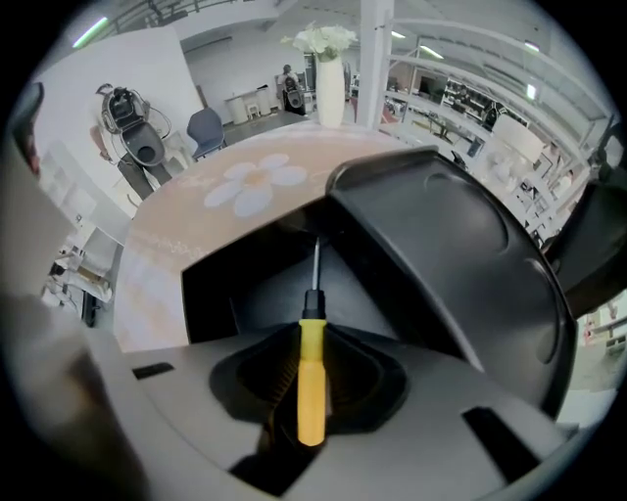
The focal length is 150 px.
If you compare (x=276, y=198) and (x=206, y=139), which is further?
(x=206, y=139)

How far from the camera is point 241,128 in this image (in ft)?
9.315

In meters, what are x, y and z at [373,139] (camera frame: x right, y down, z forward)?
(0.143, -0.275, 0.294)

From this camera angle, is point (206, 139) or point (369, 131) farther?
point (206, 139)

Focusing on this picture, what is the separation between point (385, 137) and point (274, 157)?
285mm

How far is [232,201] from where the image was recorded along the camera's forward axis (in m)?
0.211

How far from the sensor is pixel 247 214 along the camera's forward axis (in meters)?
0.190

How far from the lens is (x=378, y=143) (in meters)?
0.280

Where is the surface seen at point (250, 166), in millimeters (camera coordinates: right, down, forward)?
(-131, -175, 263)

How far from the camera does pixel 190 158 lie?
1466mm

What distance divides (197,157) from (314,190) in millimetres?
1999

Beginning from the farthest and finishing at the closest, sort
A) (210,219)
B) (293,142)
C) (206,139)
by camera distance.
(206,139) → (293,142) → (210,219)

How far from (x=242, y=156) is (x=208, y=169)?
0.306 feet

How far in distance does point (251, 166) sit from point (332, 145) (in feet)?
0.588

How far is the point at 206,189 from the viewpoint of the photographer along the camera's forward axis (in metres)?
0.244

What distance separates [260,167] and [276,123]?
12.556 ft

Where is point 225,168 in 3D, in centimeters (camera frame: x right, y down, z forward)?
(-19.8, -18.7, 27.5)

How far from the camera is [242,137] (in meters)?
2.494

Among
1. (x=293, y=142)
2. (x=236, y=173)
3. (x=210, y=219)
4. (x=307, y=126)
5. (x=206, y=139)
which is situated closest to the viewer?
(x=210, y=219)

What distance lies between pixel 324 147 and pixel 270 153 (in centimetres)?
11.9

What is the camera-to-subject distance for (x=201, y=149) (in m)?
1.309

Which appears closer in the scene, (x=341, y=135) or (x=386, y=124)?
(x=341, y=135)

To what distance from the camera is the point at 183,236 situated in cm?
18.7
